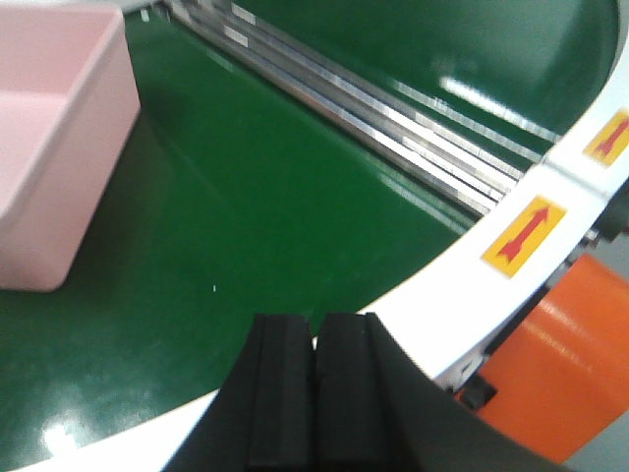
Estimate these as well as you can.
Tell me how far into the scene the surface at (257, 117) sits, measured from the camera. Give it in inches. 18.9 inches from the camera.
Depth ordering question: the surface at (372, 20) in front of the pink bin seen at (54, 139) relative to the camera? no
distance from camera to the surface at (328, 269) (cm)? Somewhere near 37.7 centimetres.
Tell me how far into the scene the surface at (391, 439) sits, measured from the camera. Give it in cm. About 7.2 centimetres.
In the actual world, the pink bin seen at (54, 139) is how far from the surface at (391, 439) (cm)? approx 33.1 centimetres
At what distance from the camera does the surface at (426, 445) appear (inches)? 2.6 inches or so.
